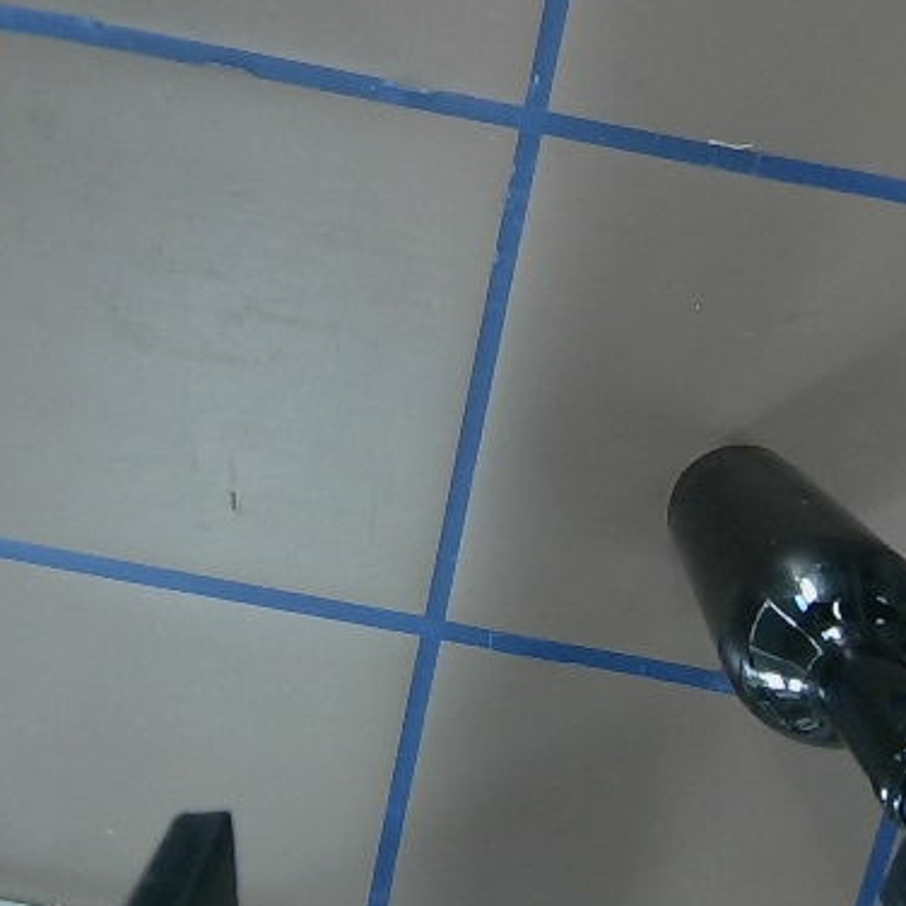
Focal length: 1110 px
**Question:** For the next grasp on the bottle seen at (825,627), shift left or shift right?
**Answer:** right

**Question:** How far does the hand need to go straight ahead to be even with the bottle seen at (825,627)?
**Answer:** 7.3 inches

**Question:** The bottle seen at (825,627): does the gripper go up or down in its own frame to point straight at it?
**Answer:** down

